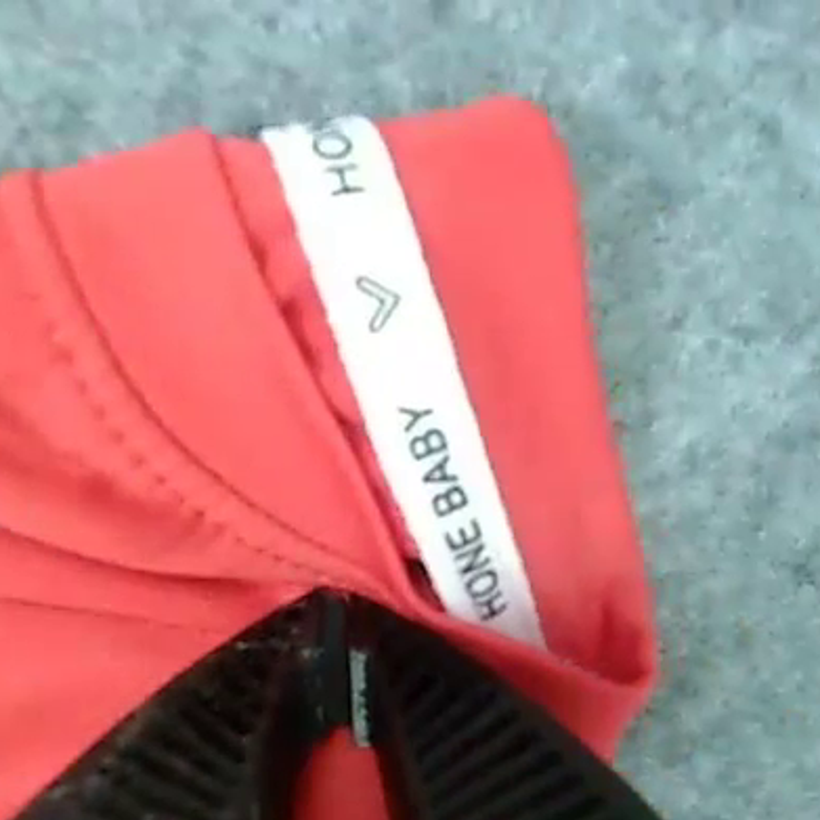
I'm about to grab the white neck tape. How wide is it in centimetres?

1.2

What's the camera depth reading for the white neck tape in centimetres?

11.0

